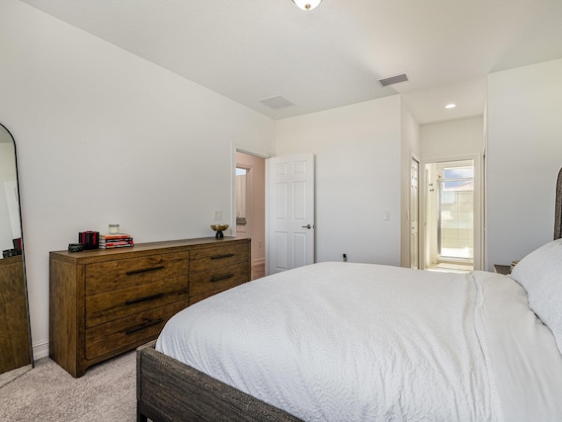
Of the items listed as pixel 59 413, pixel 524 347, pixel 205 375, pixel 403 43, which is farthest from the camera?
pixel 403 43

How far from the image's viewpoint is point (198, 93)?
3.47 meters

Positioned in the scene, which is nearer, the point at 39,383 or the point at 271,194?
the point at 39,383

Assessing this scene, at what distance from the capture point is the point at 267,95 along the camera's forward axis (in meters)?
3.76

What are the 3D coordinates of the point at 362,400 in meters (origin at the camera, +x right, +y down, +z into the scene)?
(0.22, 0.51, 0.80)

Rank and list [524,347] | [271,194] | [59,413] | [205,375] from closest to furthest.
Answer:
1. [524,347]
2. [205,375]
3. [59,413]
4. [271,194]

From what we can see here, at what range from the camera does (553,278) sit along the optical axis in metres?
1.11

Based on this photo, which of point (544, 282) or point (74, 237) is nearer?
point (544, 282)

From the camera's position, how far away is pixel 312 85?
11.4 feet

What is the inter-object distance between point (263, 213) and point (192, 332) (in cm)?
478

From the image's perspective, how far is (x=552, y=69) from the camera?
2.84 metres

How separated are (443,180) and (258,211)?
451cm

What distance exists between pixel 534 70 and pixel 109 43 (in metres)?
4.03

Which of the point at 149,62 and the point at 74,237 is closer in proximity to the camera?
the point at 74,237

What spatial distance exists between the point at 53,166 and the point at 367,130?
343cm

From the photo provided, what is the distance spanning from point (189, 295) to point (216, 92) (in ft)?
8.00

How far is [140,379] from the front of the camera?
4.31 feet

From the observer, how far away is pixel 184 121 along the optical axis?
10.9 feet

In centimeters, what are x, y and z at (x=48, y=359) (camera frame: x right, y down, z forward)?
(-170, 109, 221)

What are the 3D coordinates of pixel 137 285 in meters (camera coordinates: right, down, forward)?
(-1.09, 0.56, 2.28)

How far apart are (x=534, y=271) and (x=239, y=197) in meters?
5.06

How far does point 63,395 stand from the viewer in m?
1.77

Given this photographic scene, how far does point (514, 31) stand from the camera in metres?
2.39
